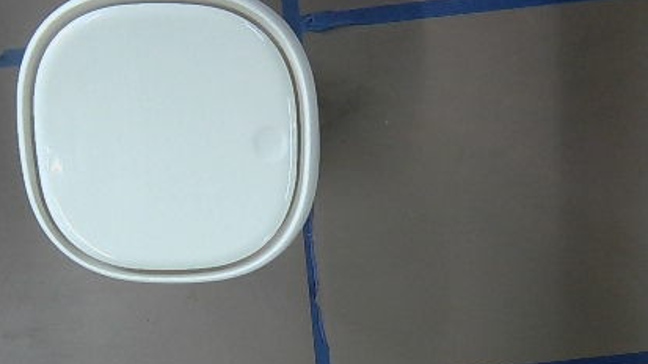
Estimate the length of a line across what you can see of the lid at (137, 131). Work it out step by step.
Physical size ≈ 12.9 cm
Edges: (19, 131), (316, 131)
Apparent size = 316 − 19 = 297 px
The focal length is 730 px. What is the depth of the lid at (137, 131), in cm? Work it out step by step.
Distance = focal length × physical size / apparent size = 730 × 12.9 / 297 = 31.7 cm
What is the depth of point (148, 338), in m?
0.484
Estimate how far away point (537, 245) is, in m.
0.470
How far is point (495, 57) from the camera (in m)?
0.438
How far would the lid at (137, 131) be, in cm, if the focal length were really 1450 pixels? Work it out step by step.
Distance = focal length × physical size / apparent size = 1450 × 12.9 / 297 = 63.0 cm
